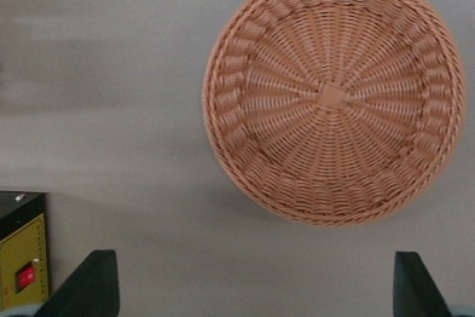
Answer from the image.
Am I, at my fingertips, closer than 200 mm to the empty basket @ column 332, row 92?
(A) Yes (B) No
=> B
